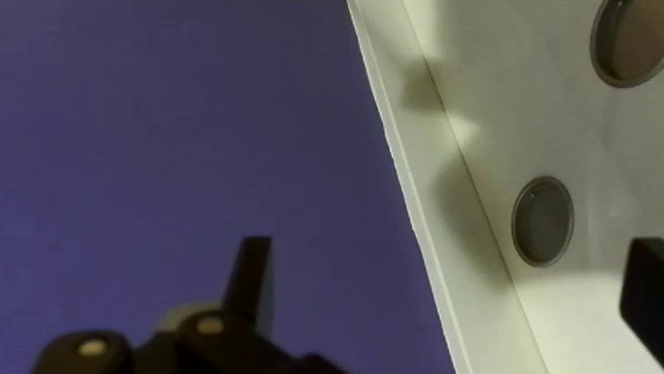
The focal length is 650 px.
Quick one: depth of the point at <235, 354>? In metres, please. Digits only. 0.107
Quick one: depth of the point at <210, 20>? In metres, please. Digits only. 0.594
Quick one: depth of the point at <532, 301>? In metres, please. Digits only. 0.457
